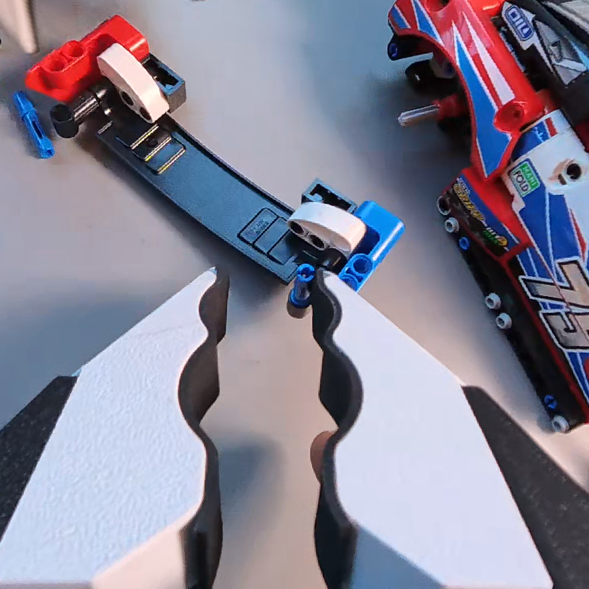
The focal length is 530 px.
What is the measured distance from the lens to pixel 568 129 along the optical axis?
17.4 centimetres

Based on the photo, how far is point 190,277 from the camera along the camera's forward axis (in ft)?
0.582

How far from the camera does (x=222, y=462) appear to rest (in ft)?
0.522

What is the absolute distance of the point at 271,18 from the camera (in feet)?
0.735

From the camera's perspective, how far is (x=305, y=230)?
16.5 cm

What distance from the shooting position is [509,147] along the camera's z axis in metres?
0.177

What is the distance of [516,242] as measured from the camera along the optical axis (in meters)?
0.187

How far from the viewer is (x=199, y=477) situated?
0.074 meters
